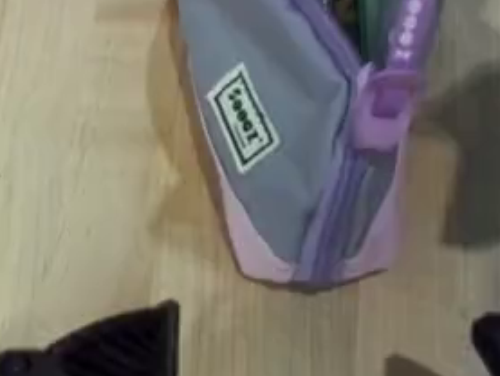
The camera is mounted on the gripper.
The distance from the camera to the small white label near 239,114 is 25.9 centimeters.
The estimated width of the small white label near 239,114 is 1.9 centimeters.
